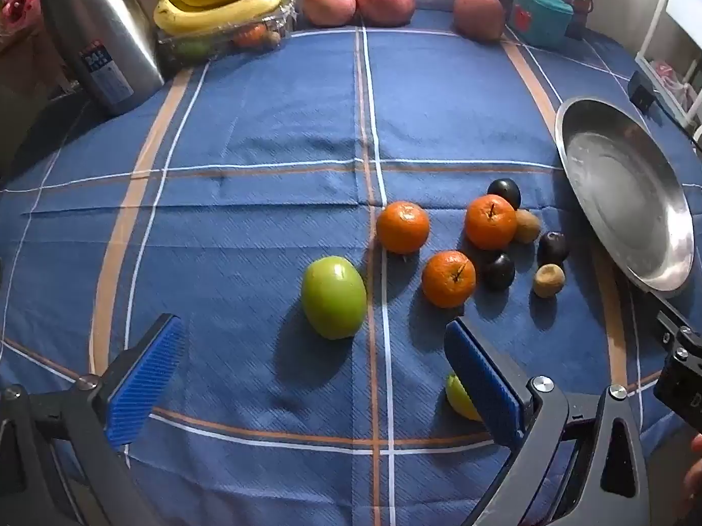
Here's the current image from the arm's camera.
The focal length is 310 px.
**Question:** How wide does the hand have to open to take the green apple at (333, 289), in cm?
**Answer:** about 3.8 cm

**Question:** The teal box at (541, 17) from the silver jug at (96, 22), distance, in cm?
**Answer:** about 57.3 cm

